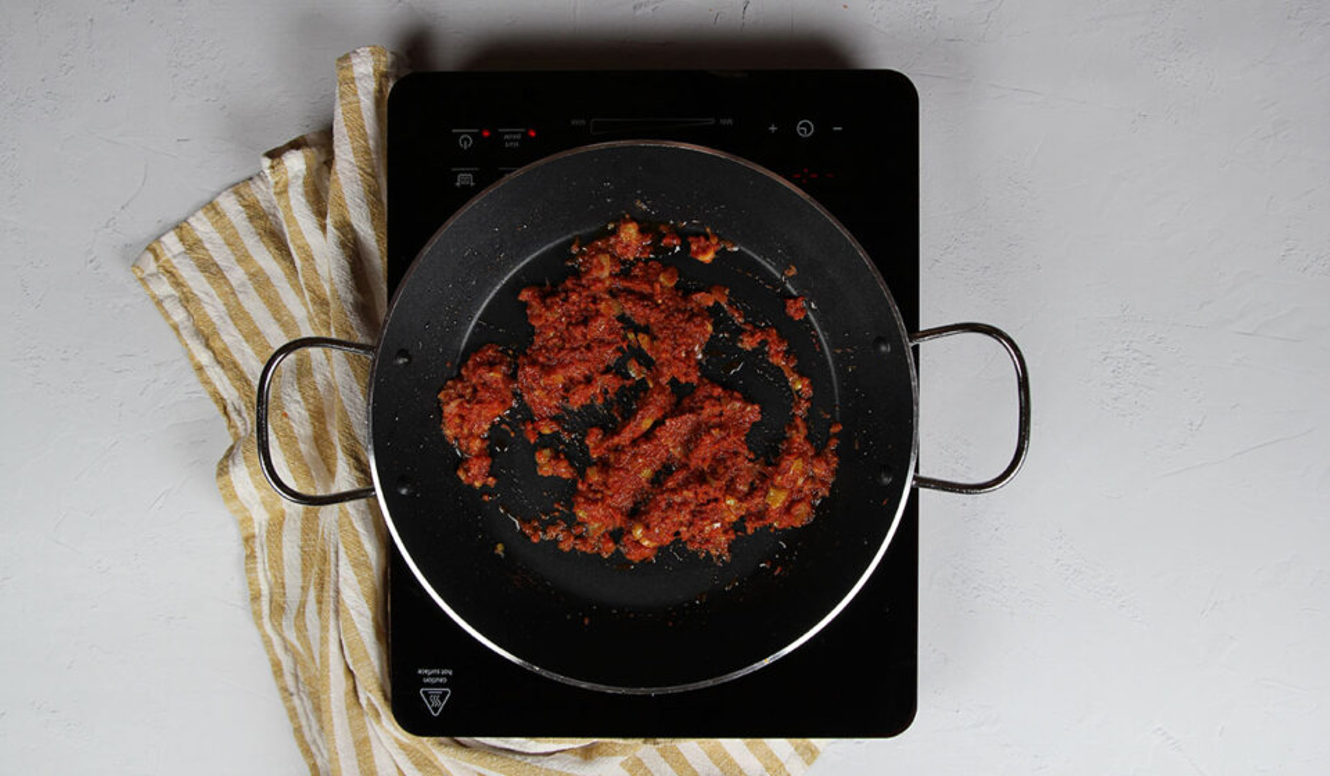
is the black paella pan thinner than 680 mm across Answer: Yes.
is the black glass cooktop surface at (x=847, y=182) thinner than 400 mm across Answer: Yes.
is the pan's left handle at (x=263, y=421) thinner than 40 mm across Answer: No.
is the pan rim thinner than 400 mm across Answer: Yes.
